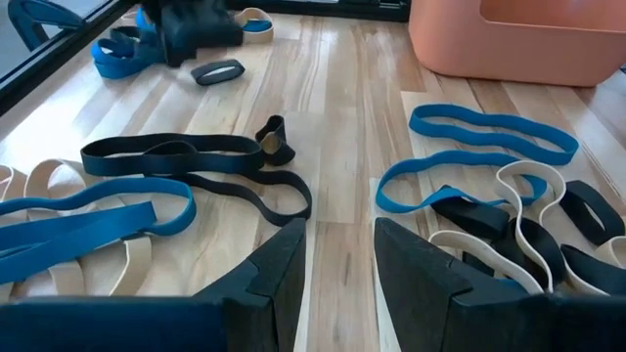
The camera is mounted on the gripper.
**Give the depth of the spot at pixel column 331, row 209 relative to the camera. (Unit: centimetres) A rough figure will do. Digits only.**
25

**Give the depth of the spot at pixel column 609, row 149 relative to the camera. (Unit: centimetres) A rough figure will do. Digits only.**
32

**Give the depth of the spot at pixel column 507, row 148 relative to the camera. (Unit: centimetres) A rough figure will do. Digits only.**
31

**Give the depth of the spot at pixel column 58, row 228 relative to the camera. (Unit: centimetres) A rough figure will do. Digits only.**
21

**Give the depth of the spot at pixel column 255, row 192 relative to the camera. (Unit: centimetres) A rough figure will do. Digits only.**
26

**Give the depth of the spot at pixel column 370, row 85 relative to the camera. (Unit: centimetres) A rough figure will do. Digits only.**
38

